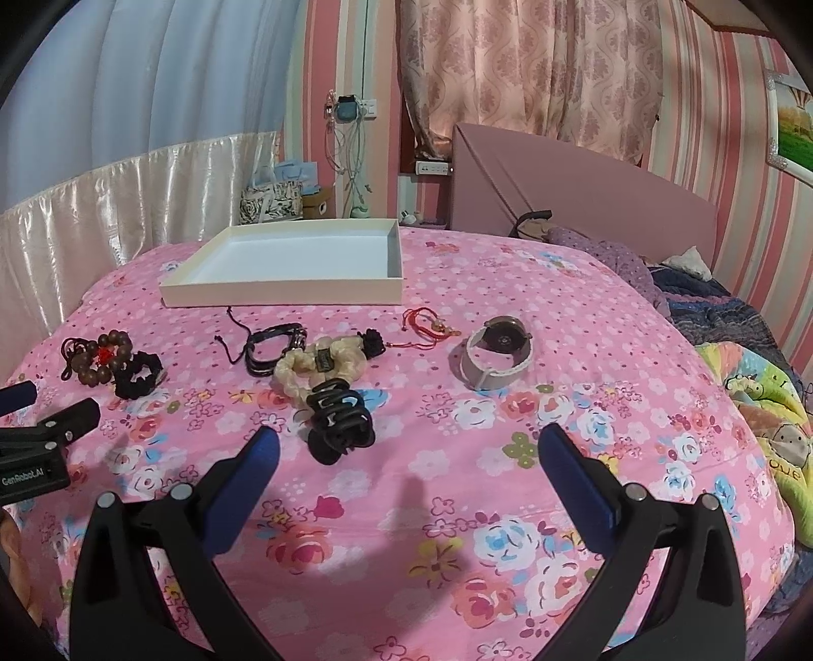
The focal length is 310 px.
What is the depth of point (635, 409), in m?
0.23
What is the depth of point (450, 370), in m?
0.28
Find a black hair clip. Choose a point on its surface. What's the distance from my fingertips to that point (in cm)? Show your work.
Where the fingertips would meet: at (409, 420), depth ≈ 12.9 cm
Black hair clip: at (338, 421), depth ≈ 17.7 cm
Ahead = object depth − fingertip depth = 17.7 − 12.9 = 4.8 cm
Right of the fingertips ≈ -4.2 cm
Down from the fingertips ≈ 1.5 cm
Straight-line distance = √(ahead² + right² + down²) = √(4.8² + (-4.2)² + 1.5²) = 6.6 cm
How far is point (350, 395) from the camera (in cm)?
19.2
